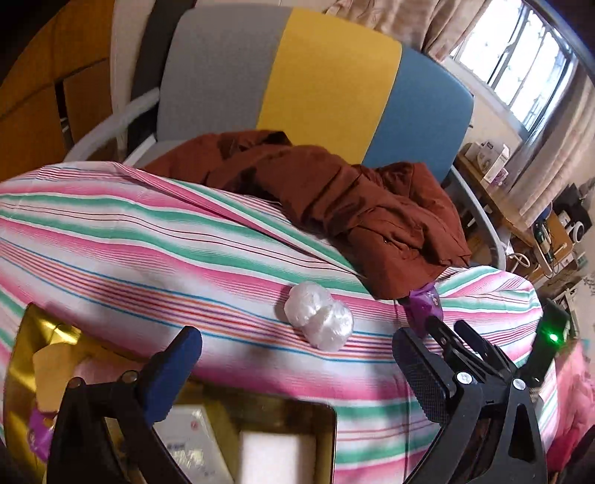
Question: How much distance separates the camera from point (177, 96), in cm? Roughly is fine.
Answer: 54

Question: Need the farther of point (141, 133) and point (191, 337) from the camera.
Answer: point (141, 133)

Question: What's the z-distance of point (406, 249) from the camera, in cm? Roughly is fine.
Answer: 26

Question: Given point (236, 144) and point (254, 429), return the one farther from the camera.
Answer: point (236, 144)

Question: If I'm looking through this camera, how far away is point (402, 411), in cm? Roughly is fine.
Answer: 18

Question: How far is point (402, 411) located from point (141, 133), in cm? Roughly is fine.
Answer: 105

